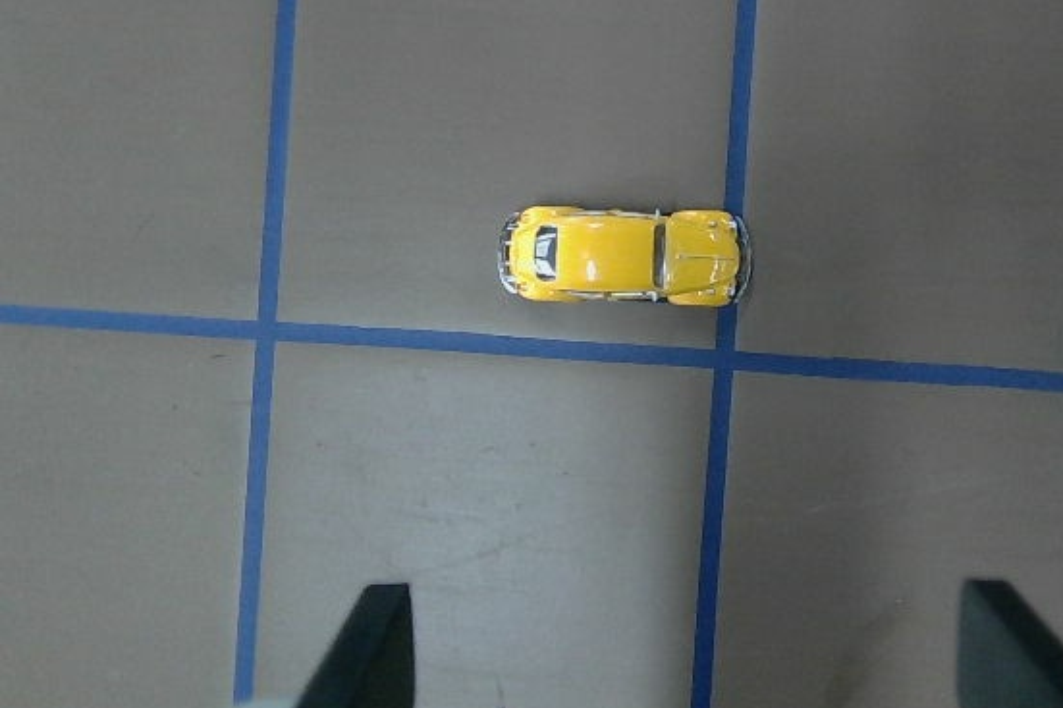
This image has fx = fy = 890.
Question: Would the car @ (x=560, y=253) go between two walls 1 inch apart? (Y/N)
Answer: N

Question: Compute the depth of the car @ (x=560, y=253) in camera coordinates. [inches]
Answer: 16.9 inches

Question: Figure out the length of the car @ (x=560, y=253). [inches]
Answer: 5.0 inches

